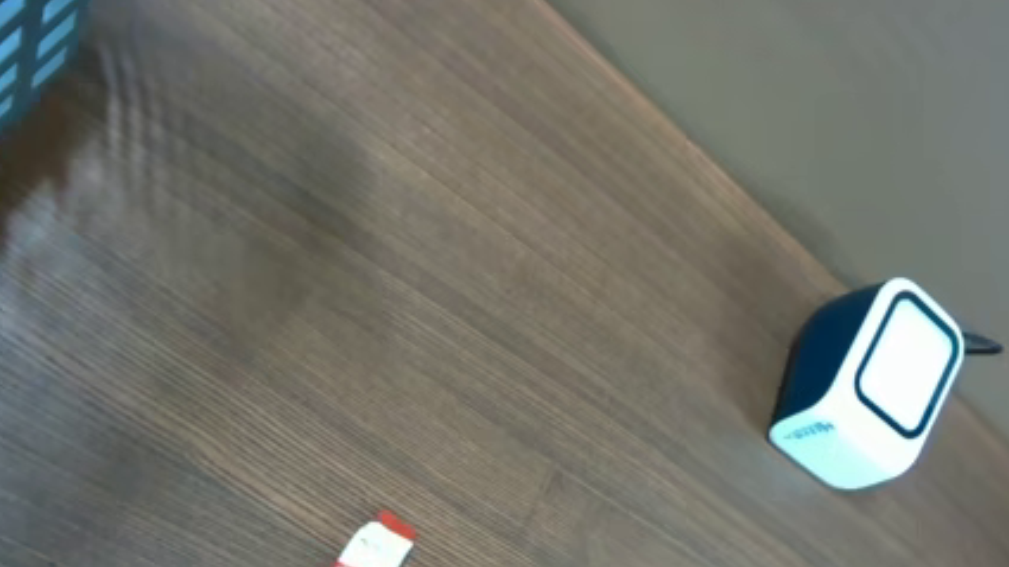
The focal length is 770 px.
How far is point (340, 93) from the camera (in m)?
0.42
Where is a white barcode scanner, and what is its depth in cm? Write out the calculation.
Position in the image: (874, 361)
Opposite edges: (802, 467), (931, 299)
Size in the image = √((931 - 802)² + (467 - 299)²) = 212 px
Physical size ≈ 14.0 cm
Depth = focal length × physical size / size in the image = 770 × 14.0 / 212 = 50.8 cm
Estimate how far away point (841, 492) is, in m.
0.55
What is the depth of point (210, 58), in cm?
38.4
